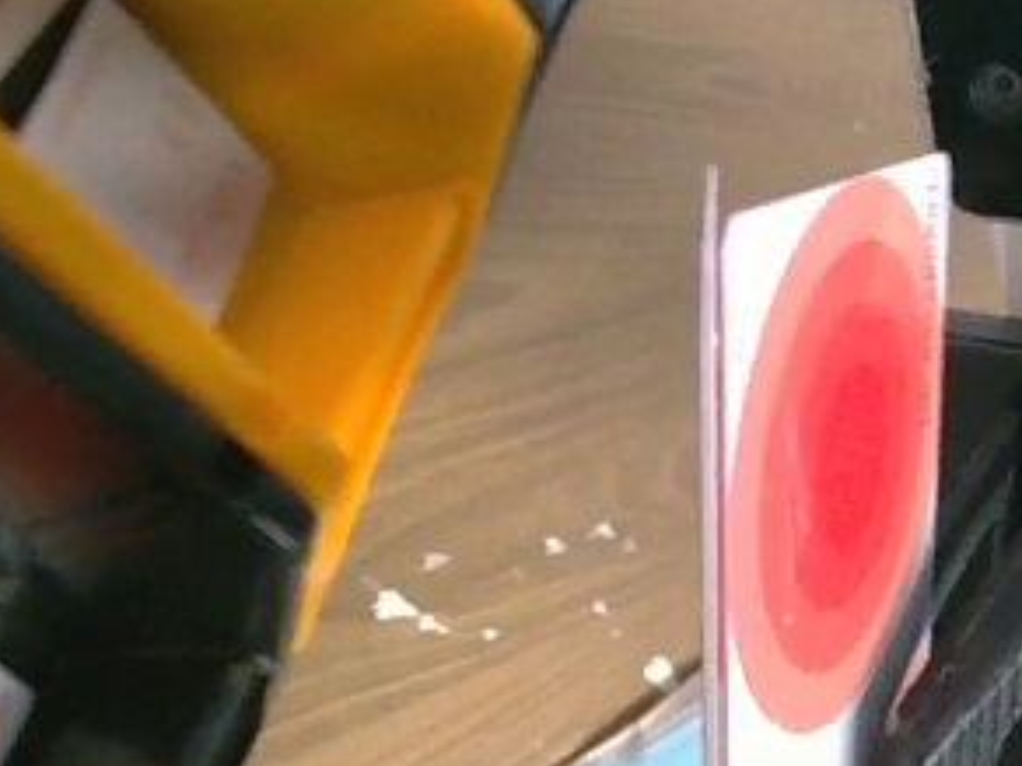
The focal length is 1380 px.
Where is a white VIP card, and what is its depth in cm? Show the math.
Pixel: (120, 124)
Edges: (57, 65), (248, 240)
Size in the image = √((248 - 57)² + (240 - 65)²) = 259 px
Physical size ≈ 5.2 cm
Depth = focal length · physical size / size in the image = 1380 · 5.2 / 259 = 27.7 cm
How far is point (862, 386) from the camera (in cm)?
12.5
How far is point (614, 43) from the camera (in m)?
0.456
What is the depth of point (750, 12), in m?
0.549
